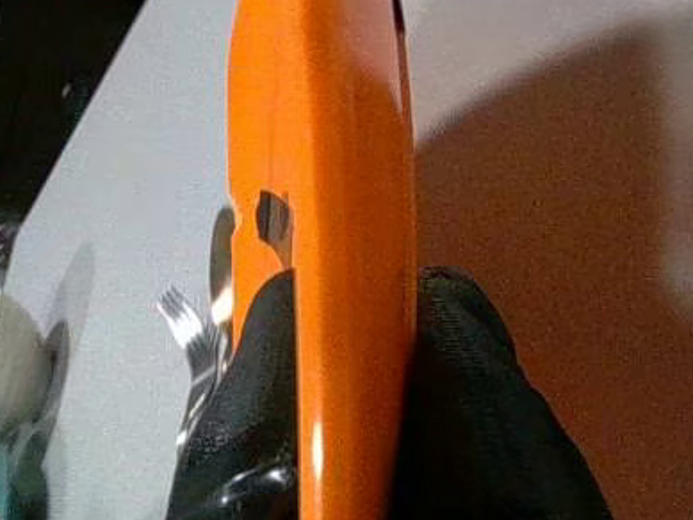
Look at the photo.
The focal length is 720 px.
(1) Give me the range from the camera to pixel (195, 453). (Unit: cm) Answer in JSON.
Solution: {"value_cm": 6.8}
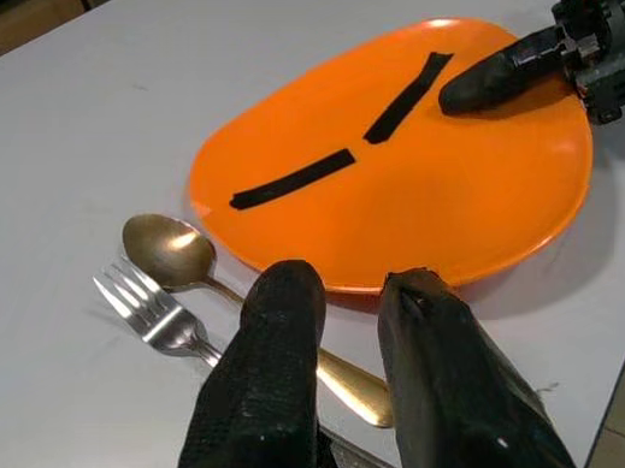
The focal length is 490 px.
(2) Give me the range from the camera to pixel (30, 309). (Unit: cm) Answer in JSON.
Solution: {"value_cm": 27.3}
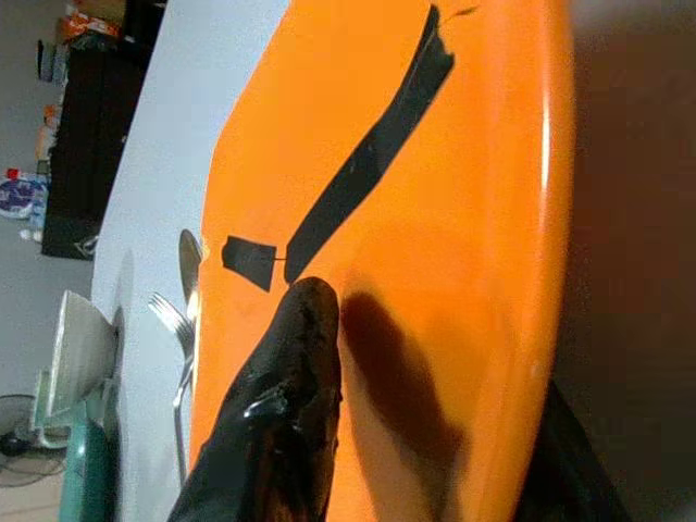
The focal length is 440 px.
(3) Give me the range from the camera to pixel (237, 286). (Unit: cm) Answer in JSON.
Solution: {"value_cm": 18.4}
